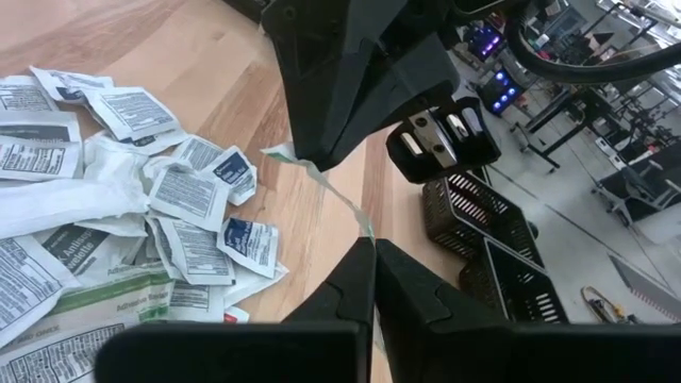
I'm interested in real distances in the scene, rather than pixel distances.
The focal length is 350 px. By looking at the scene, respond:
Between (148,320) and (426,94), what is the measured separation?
0.182m

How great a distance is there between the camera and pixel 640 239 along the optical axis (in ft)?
14.837

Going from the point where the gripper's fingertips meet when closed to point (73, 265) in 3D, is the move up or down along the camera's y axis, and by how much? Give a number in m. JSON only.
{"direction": "down", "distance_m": 0.019}

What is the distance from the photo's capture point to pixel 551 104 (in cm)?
471.1

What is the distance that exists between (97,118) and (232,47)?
21.8 centimetres

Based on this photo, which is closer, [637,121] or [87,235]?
[87,235]

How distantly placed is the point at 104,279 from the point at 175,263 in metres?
0.034

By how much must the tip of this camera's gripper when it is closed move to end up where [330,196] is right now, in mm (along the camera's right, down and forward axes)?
(-21, -14, 242)

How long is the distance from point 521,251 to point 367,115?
39.2 centimetres

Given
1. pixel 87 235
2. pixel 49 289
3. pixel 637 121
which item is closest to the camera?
pixel 49 289

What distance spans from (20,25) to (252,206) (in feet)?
0.727

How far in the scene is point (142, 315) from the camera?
0.181m

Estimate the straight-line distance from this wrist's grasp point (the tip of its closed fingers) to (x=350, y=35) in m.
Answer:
0.071

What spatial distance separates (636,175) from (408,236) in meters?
5.413

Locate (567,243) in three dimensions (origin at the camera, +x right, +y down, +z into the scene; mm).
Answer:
(2104, 472, 3190)

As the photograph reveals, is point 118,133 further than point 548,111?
No

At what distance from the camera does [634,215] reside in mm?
4534

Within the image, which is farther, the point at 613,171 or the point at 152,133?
the point at 613,171

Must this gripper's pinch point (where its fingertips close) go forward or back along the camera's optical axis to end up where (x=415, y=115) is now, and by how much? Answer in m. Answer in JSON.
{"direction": "forward", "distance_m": 0.063}

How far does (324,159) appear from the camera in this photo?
0.378ft

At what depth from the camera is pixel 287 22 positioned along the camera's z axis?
0.130 m

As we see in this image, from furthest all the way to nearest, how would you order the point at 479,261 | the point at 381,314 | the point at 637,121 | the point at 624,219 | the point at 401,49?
the point at 624,219, the point at 637,121, the point at 479,261, the point at 401,49, the point at 381,314

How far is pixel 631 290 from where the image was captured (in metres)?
3.316

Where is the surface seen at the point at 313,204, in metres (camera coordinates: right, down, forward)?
(-0.026, 0.012, 0.328)

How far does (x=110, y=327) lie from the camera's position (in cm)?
16.7

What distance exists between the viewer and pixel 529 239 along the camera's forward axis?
0.439 meters

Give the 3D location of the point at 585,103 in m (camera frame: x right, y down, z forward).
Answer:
(3.031, -1.097, 4.248)
